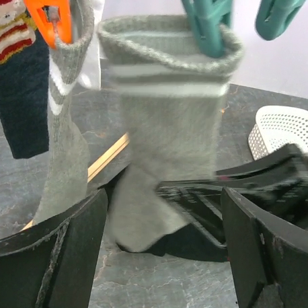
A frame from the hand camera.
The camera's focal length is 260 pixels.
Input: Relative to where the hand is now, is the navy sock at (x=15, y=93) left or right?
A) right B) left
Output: B) left
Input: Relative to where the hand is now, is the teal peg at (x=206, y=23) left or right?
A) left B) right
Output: B) right
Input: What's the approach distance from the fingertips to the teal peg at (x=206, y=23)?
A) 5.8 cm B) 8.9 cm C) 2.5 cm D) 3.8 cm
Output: B) 8.9 cm
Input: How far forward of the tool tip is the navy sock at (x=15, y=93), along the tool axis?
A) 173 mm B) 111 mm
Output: B) 111 mm
